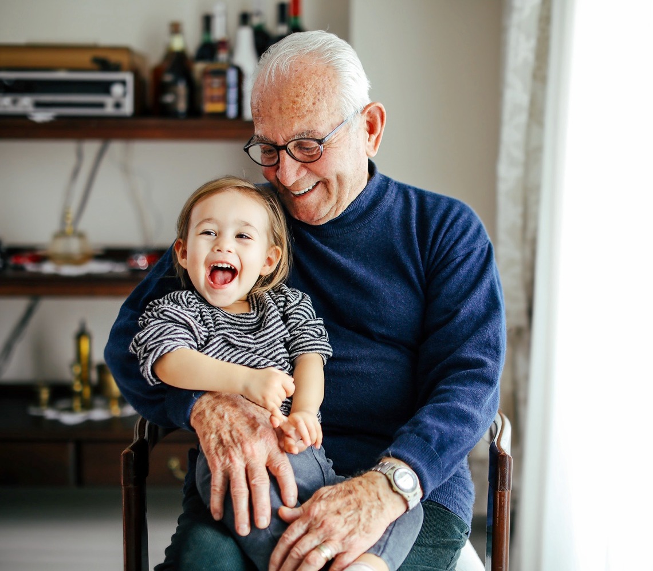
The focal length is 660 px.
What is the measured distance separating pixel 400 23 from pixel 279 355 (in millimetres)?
1954

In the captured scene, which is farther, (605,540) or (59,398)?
(59,398)

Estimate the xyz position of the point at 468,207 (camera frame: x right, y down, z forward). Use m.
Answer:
(0.33, -0.18, 1.54)

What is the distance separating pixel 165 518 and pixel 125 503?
1880mm

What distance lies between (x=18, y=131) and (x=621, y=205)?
231 cm

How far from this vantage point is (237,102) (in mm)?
2766

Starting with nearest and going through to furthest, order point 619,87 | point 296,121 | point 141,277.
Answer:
point 296,121 < point 619,87 < point 141,277

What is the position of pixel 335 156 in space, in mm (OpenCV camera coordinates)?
(19, -277, 1419)

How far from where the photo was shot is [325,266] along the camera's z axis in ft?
4.95

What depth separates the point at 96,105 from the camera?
8.91 feet

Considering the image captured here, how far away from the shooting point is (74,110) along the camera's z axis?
107 inches

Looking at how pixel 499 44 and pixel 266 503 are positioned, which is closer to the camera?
pixel 266 503

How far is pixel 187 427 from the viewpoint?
1275mm

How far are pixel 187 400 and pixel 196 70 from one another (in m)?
2.01

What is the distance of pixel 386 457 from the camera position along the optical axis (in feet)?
3.84

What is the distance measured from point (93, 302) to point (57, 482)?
2.82 ft

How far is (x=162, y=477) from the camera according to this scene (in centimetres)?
276

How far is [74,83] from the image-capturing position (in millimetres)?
2707

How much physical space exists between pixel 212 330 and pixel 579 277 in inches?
45.2

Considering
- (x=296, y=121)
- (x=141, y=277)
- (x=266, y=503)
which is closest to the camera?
(x=266, y=503)

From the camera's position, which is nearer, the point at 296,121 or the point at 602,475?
the point at 296,121

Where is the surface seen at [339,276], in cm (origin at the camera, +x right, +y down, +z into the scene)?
(3, -2, 149)

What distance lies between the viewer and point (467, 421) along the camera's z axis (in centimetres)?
123
